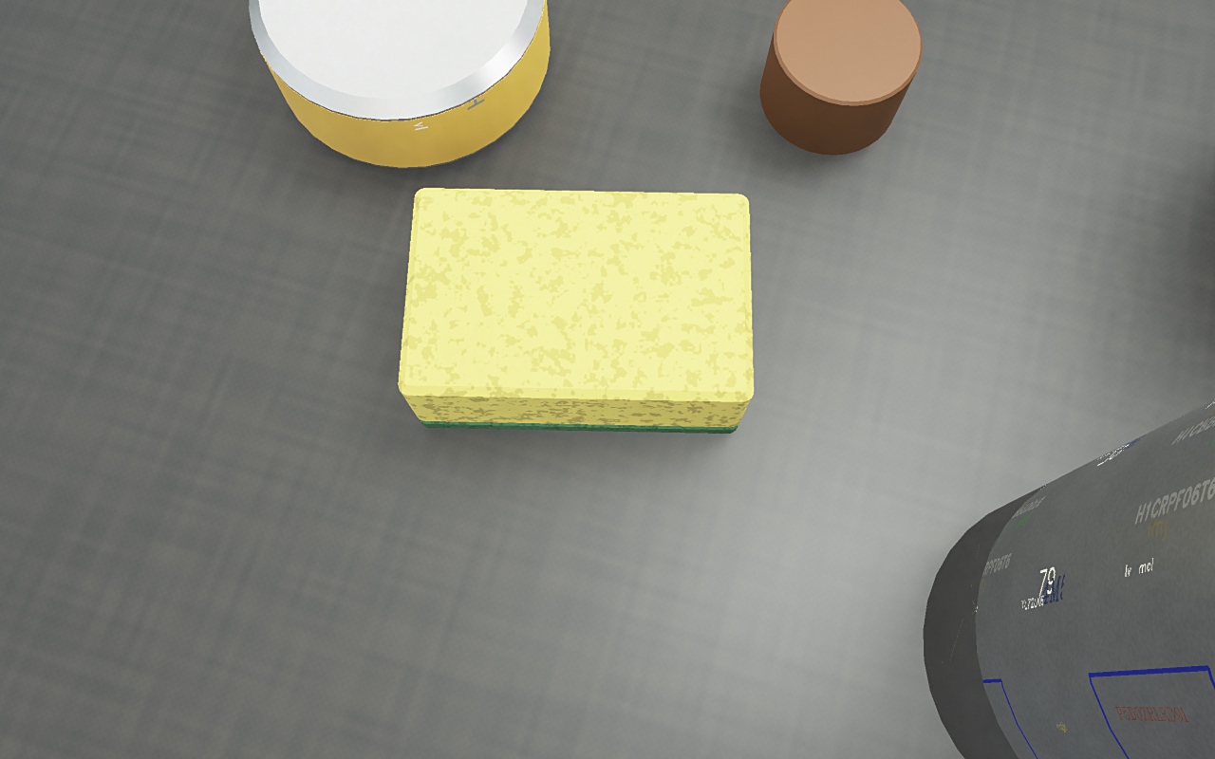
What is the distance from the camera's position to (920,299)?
0.972ft

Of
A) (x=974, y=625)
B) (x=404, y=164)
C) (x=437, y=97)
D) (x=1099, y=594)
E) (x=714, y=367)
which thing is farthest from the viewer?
(x=404, y=164)

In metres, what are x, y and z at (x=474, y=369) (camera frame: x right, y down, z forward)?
(-0.033, -0.002, 0.253)

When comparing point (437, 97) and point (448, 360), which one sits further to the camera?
point (437, 97)

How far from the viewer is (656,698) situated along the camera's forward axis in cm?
26.2

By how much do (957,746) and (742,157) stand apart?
0.18 metres

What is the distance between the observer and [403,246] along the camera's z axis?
301mm

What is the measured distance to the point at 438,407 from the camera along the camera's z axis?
0.26m

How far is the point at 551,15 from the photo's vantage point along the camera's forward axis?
1.070ft

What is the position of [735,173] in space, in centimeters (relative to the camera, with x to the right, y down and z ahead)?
(3.9, -6.3, 30.9)

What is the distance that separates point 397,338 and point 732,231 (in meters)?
0.10

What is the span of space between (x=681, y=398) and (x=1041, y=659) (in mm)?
100

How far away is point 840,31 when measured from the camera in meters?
0.29

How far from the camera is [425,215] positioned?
10.49 inches

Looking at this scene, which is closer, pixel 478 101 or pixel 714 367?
pixel 714 367

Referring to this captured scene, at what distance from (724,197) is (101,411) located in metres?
0.18

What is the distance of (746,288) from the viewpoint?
10.27 inches
